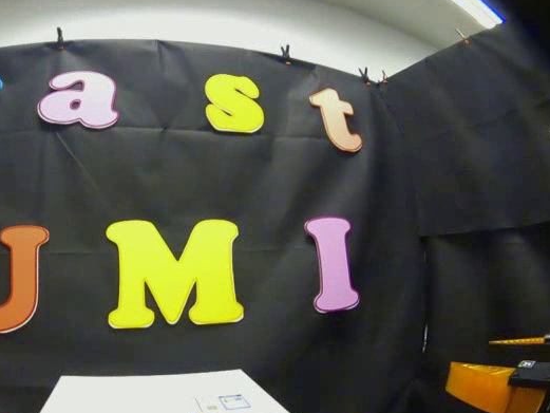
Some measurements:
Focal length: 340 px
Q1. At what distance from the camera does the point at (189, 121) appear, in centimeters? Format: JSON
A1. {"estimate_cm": 88.9}

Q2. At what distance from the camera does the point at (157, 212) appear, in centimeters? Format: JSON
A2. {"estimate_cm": 77.7}

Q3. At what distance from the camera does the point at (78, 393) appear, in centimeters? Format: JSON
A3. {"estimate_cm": 40.0}

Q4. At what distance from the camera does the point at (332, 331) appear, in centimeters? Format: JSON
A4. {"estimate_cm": 91.1}

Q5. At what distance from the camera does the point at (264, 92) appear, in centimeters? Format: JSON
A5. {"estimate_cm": 105.5}

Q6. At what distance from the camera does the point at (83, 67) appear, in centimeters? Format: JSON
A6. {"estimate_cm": 80.1}

